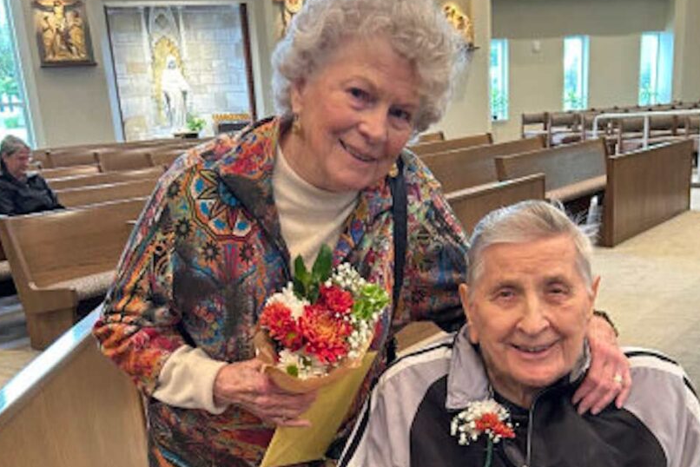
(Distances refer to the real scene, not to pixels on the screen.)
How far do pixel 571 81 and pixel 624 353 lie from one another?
15.0 metres

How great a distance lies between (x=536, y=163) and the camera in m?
4.81

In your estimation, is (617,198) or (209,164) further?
(617,198)

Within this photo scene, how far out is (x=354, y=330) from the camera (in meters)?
0.89

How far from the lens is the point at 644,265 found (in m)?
4.12

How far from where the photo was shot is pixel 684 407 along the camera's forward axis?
42.4 inches

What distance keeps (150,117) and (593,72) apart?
10407 millimetres

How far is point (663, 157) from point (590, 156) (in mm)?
743

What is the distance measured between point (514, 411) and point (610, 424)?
0.17m

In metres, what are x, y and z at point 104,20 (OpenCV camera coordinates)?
(-4.08, -3.56, 10.27)

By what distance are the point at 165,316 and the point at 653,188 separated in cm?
484

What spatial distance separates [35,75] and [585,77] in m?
11.9

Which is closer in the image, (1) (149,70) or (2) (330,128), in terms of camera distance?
(2) (330,128)

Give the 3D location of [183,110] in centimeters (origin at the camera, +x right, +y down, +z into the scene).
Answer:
(-346, -256, 1278)

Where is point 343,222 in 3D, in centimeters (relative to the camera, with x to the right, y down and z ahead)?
(-1, -2, 110)

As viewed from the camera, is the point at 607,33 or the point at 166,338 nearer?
the point at 166,338

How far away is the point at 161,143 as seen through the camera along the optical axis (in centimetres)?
853

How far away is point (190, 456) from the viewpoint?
1153mm

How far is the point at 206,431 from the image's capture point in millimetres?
1122

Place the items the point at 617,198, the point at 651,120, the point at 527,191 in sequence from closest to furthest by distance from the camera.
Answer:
1. the point at 527,191
2. the point at 617,198
3. the point at 651,120

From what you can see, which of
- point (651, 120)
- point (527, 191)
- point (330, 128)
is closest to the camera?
point (330, 128)

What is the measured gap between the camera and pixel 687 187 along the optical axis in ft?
18.0

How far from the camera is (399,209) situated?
1136 mm
